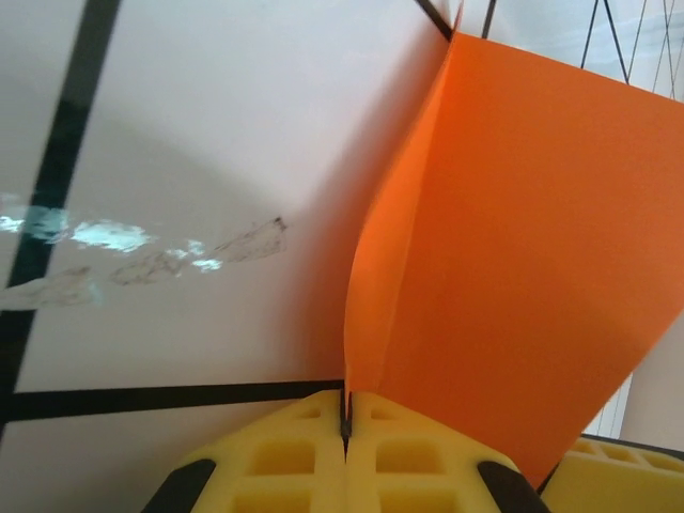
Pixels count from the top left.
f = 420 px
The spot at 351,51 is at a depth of 3.6in.
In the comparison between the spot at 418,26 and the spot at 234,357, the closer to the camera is the spot at 234,357.
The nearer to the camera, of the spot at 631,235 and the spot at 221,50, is the spot at 221,50.
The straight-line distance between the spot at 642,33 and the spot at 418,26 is 11.4in.
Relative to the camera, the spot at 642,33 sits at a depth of 11.7in.
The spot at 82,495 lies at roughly 2.5in from the camera.
